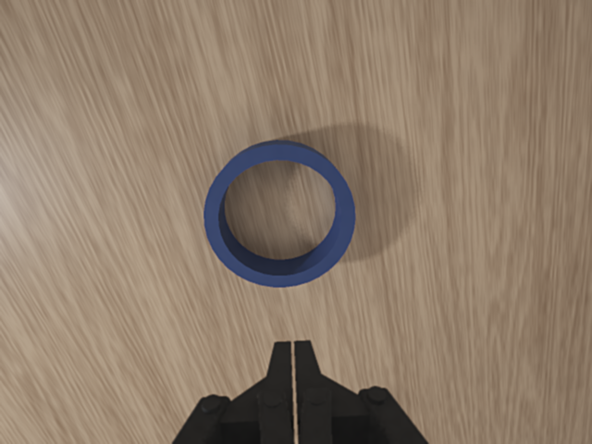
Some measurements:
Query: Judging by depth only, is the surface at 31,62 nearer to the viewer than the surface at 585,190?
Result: Yes
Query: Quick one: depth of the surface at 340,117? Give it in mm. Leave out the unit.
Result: 207
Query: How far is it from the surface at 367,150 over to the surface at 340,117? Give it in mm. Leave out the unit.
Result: 28
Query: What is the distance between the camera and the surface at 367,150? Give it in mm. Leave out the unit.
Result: 215
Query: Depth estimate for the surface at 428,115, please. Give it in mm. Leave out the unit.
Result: 209
